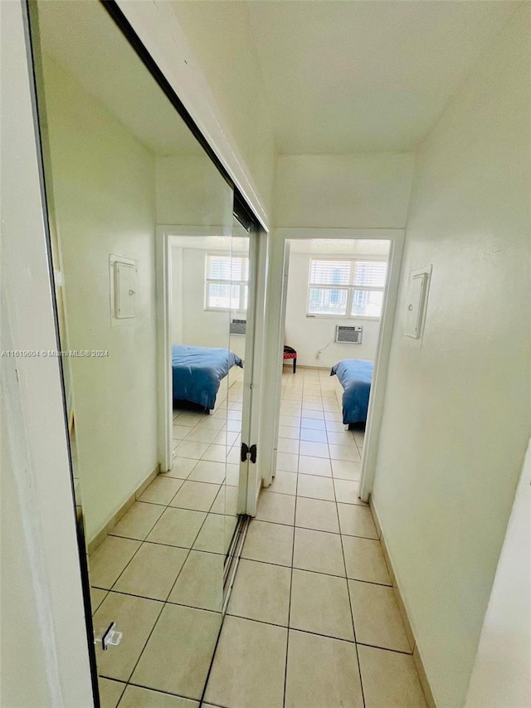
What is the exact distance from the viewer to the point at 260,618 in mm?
1427

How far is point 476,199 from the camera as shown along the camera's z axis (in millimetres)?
1146

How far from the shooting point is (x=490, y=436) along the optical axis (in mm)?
925

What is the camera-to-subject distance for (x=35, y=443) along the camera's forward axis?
35 cm

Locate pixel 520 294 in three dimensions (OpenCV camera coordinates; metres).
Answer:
(0.78, -0.18, 0.86)

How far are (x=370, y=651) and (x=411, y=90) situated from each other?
271 centimetres

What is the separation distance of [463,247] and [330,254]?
503 centimetres

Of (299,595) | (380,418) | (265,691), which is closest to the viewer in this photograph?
(265,691)

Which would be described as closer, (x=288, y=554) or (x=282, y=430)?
(x=288, y=554)

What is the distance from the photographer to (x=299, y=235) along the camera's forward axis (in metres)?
2.12

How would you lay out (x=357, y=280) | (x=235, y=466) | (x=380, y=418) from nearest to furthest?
1. (x=235, y=466)
2. (x=380, y=418)
3. (x=357, y=280)

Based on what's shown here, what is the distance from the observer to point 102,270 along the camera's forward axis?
0.71 metres

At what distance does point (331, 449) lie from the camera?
3.12 meters

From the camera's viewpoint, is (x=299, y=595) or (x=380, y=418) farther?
(x=380, y=418)

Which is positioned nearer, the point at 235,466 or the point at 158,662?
the point at 158,662

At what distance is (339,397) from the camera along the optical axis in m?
4.75

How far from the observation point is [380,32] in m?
1.11

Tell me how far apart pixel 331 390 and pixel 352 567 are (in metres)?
3.63

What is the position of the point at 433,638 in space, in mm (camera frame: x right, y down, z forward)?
(689, 1168, 1153)

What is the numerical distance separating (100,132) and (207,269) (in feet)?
2.52

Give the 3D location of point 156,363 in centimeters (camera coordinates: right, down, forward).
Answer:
(-42, 4, 108)

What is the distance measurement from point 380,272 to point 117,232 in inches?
236

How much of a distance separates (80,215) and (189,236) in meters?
0.65
